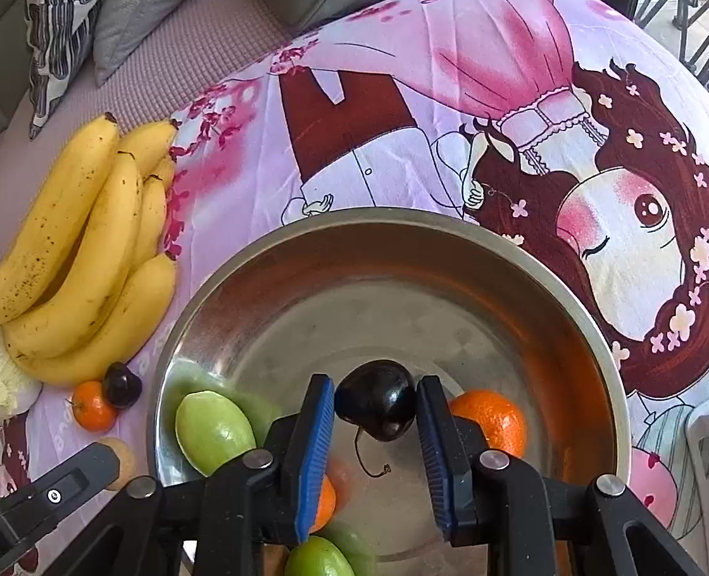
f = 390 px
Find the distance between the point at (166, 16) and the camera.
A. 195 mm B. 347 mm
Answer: B. 347 mm
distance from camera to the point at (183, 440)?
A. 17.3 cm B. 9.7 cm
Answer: A. 17.3 cm
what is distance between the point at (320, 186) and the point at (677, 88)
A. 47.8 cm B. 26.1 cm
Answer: B. 26.1 cm
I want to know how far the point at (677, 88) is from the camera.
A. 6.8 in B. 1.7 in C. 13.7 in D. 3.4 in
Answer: A. 6.8 in
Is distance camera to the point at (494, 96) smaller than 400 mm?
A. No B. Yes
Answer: B. Yes
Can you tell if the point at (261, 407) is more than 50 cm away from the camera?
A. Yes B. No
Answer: B. No
